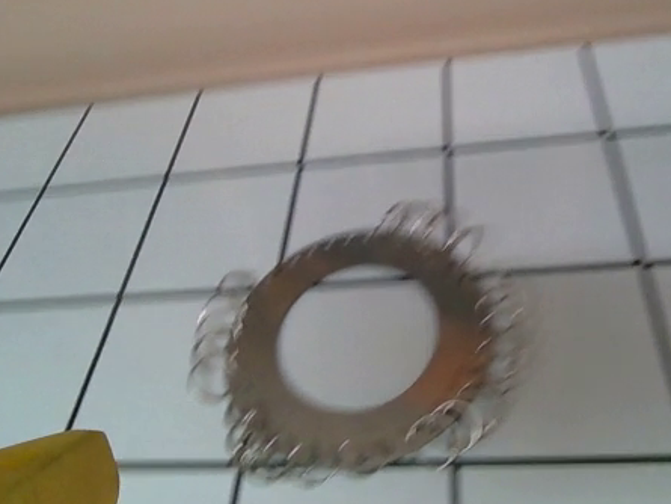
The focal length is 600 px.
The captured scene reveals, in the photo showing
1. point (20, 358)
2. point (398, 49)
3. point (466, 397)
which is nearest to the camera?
point (466, 397)

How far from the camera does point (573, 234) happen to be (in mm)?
316

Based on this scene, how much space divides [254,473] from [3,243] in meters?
0.27

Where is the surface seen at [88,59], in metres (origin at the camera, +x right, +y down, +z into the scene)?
(-0.206, -0.162, 0.515)

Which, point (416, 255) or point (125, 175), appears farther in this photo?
point (125, 175)

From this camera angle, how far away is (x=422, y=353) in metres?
0.30

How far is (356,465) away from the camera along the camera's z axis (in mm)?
270

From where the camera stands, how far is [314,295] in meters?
0.34

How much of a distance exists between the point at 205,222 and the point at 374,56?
0.619ft

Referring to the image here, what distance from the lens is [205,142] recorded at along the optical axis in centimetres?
44.6

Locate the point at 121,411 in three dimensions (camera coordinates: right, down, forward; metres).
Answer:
(-0.110, 0.082, 0.321)

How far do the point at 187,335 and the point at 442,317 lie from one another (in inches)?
5.59

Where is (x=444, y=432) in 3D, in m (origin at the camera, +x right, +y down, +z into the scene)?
(0.050, 0.082, 0.268)

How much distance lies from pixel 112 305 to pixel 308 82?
21.8 centimetres

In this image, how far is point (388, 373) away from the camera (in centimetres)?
29.4

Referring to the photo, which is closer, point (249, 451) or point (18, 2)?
point (249, 451)

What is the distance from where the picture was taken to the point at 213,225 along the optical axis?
390mm

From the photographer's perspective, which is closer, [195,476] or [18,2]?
[195,476]

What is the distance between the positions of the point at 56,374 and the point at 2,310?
7.4 centimetres

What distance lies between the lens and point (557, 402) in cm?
26.3

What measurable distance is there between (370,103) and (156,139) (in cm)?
16.6

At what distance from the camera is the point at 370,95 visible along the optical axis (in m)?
0.43

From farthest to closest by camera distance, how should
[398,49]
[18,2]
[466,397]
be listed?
1. [18,2]
2. [398,49]
3. [466,397]
